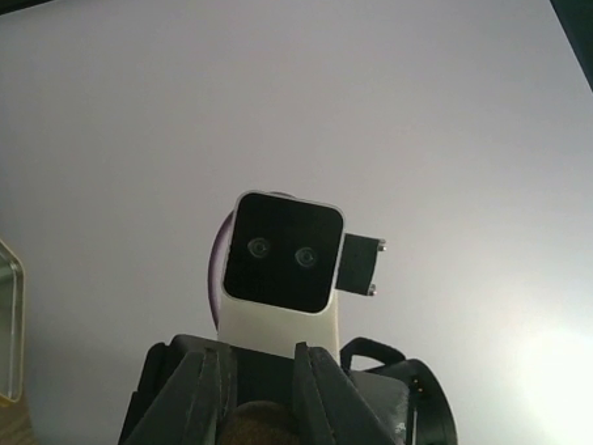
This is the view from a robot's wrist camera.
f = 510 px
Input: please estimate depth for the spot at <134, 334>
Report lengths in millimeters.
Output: 737
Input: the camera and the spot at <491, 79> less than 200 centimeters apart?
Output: Yes
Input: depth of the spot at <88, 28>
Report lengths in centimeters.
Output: 78.0
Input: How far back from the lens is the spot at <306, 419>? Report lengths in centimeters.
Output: 6.9
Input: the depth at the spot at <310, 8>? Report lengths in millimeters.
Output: 822
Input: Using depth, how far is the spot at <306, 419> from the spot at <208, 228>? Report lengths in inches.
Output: 28.0
